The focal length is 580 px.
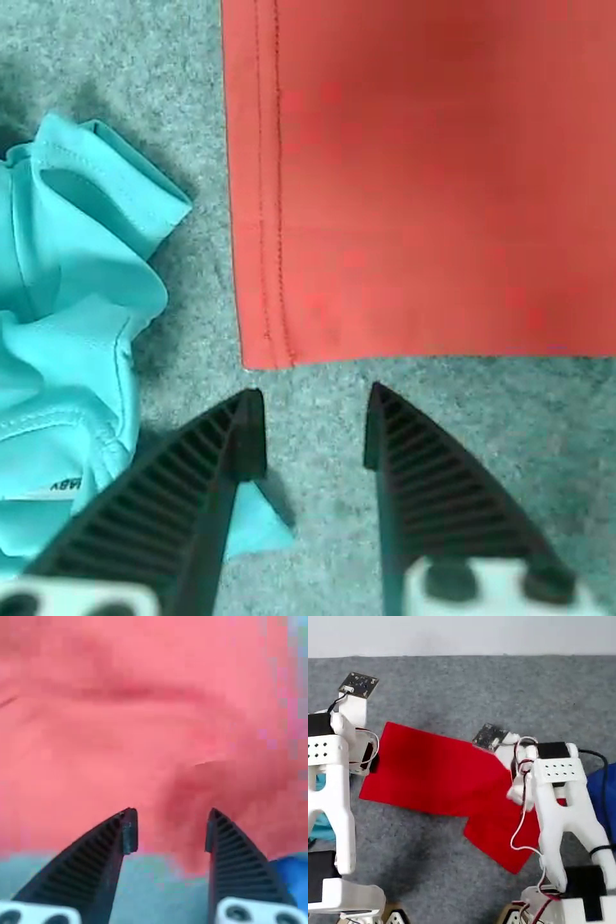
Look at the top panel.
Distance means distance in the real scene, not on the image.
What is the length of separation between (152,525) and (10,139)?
0.589 feet

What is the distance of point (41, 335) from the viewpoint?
183 mm

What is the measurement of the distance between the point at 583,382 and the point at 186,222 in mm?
163

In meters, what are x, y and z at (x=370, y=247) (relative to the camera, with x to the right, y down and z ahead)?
(0.023, -0.022, 0.218)

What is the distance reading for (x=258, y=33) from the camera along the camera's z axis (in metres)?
0.205

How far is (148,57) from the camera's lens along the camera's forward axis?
208 mm

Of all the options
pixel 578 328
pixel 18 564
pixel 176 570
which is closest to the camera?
pixel 176 570

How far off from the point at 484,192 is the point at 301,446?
4.75 inches

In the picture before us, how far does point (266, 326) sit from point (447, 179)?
87 millimetres

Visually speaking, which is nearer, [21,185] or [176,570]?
[176,570]

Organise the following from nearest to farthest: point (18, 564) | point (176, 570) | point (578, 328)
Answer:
point (176, 570)
point (18, 564)
point (578, 328)

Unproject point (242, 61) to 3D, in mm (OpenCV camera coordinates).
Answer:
(-24, -88, 207)

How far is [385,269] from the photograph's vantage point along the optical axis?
0.718ft

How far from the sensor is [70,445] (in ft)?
0.613

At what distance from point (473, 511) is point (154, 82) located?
18.2 centimetres

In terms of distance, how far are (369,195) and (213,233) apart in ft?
0.196

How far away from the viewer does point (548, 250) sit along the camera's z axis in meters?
0.214

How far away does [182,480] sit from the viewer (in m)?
0.099

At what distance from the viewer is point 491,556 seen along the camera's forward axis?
83 mm

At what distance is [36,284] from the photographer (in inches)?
8.66

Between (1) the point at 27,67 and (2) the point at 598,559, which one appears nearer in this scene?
(1) the point at 27,67

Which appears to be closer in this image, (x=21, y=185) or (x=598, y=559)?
(x=21, y=185)

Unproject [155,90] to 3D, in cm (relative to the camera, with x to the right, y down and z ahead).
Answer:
(-5.5, -7.9, 21.0)
